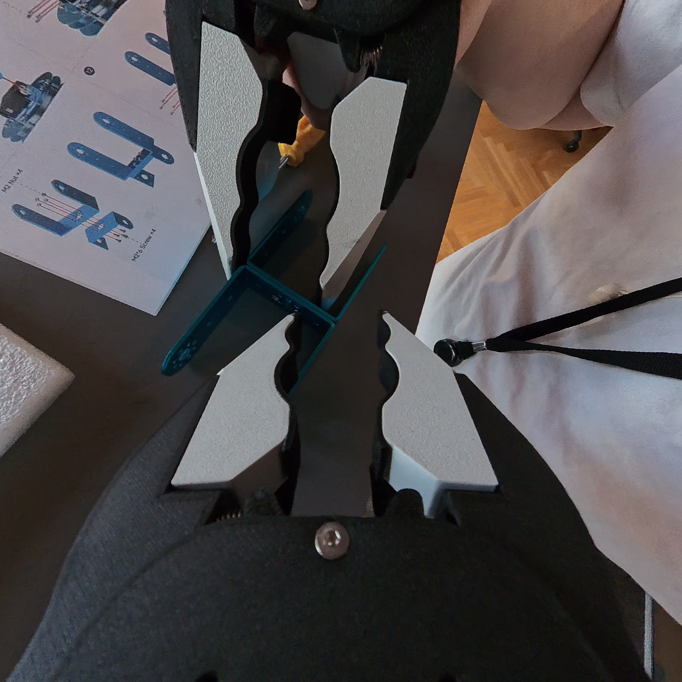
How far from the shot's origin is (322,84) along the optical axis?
12.5cm

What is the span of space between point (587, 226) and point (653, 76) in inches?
4.35

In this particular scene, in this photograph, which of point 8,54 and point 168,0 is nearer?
point 168,0

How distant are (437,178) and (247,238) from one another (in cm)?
15.4

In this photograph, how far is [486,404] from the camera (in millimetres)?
82

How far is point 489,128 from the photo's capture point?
1949mm

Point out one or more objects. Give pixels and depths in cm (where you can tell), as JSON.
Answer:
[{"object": "printed instruction sheet", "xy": [92, 166], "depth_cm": 15.8}, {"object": "yellow-handled screwdriver", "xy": [302, 140]}]

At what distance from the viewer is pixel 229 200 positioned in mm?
127

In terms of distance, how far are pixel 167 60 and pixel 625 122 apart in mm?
313

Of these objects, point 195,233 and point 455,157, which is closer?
point 195,233

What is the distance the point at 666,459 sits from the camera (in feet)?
0.531

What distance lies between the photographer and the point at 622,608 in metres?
1.230

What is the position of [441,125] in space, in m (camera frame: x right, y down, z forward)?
(0.079, -0.171, 0.227)

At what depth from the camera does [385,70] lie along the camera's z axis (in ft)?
0.318

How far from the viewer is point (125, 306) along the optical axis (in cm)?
14.9

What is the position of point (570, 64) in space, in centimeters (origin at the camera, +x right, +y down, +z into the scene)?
(17.8, -21.4, 22.1)

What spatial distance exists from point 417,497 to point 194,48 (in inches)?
6.24

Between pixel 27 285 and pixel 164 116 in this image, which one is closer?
pixel 27 285
